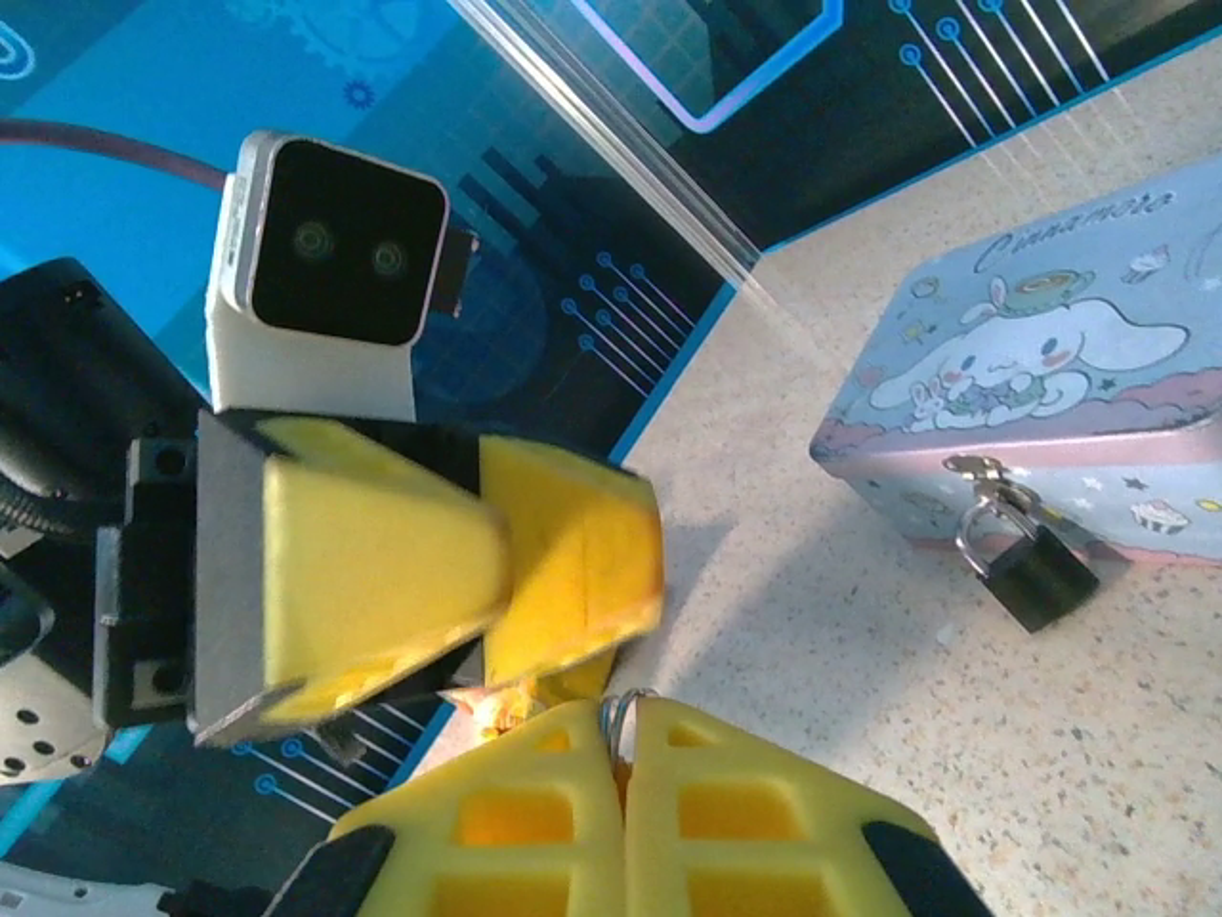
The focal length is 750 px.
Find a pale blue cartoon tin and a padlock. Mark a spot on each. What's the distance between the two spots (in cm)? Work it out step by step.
Pale blue cartoon tin: pixel (1051, 348), depth ≈ 26.6 cm
Padlock: pixel (1037, 577), depth ≈ 27.5 cm
Gap across the image ≈ 8.4 cm
Depth gap = 27.5 - 26.6 = 0.9 cm
Distance = √(gap across the image² + depth gap²) = √(8.4² + 0.9²) = 8.4 cm
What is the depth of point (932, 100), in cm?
62.5
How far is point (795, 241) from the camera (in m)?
0.79
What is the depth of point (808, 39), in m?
0.65
